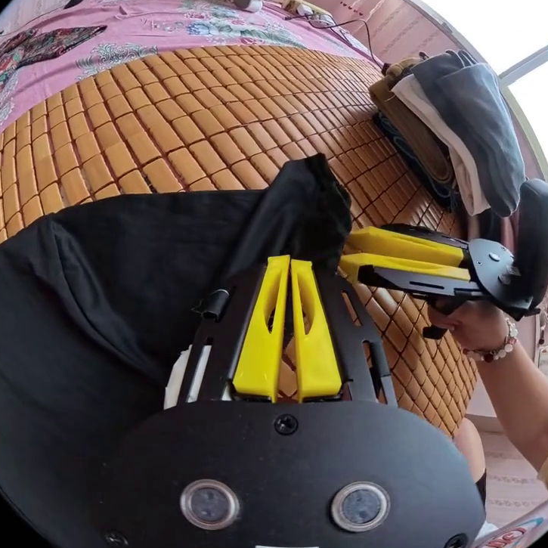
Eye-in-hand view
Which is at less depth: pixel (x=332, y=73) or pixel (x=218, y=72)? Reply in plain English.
Looking at pixel (x=332, y=73) and pixel (x=218, y=72), the camera sits closer to pixel (x=218, y=72).

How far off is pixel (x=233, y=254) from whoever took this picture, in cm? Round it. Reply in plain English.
The distance between the lens and pixel (x=233, y=254) is 17 centimeters.

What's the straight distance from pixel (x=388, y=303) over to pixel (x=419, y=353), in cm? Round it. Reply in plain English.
The 3D distance between pixel (x=388, y=303) and pixel (x=419, y=353) comes to 10 centimeters.

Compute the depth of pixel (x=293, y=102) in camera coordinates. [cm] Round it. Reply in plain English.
The depth at pixel (x=293, y=102) is 25 centimeters.

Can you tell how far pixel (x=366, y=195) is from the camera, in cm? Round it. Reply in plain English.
The camera's distance to pixel (x=366, y=195) comes out to 26 centimeters.

